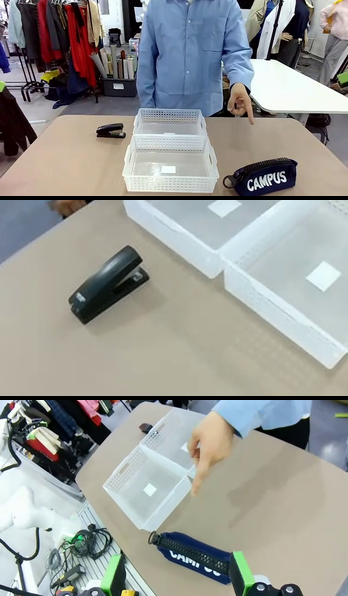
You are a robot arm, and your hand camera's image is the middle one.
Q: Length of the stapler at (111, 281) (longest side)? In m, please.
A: My estimate is 0.119 metres.
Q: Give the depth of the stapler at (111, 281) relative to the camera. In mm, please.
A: The depth is 562 millimetres.
